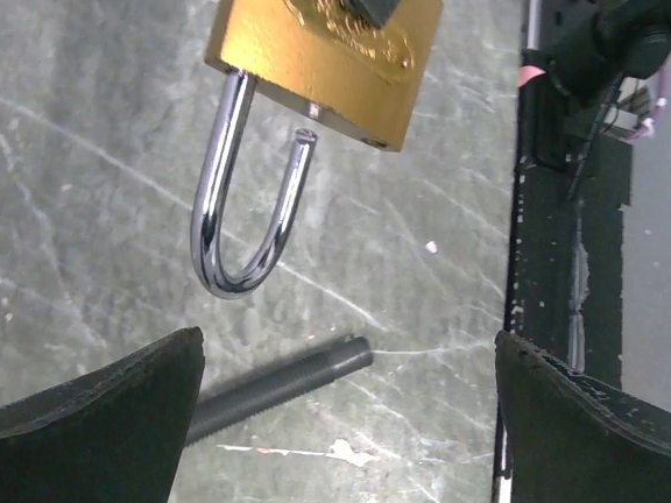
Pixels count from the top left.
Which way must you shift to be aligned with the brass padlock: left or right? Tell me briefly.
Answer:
Looks like left.
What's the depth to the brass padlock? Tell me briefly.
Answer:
0.128 meters, roughly.
